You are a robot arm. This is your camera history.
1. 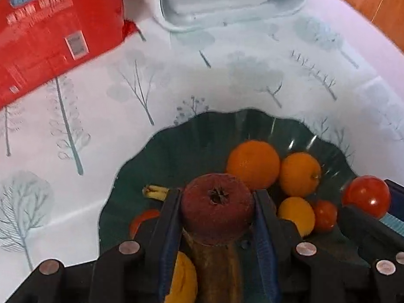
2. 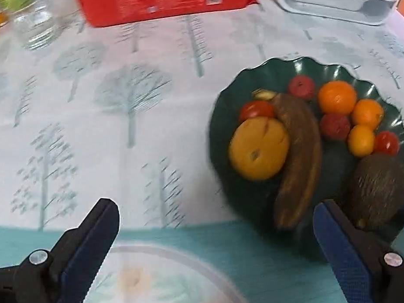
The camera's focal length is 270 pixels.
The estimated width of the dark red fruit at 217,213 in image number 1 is 0.030 metres.
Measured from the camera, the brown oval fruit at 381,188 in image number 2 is 0.192 metres away.
